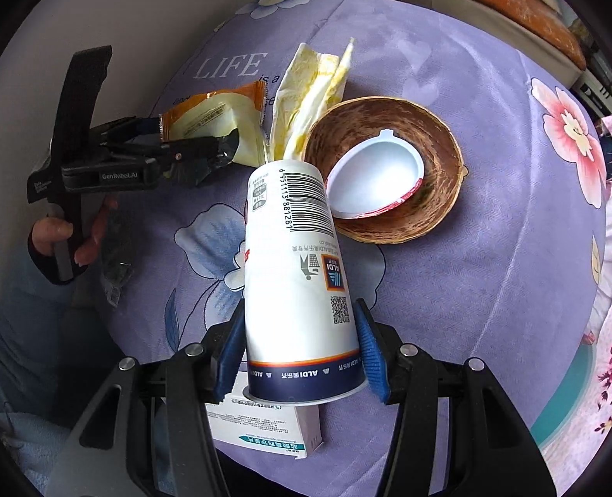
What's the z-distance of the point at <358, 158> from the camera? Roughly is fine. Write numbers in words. Fifteen centimetres
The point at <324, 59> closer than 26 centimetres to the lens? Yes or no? Yes
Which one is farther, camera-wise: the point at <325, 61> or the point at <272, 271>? The point at <325, 61>
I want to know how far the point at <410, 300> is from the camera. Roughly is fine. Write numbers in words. Fifteen centimetres
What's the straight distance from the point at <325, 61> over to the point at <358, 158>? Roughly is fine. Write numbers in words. Nine centimetres
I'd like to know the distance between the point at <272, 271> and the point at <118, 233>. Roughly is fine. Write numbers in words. Twenty-six centimetres
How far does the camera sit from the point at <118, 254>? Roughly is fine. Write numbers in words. Twenty-one centimetres
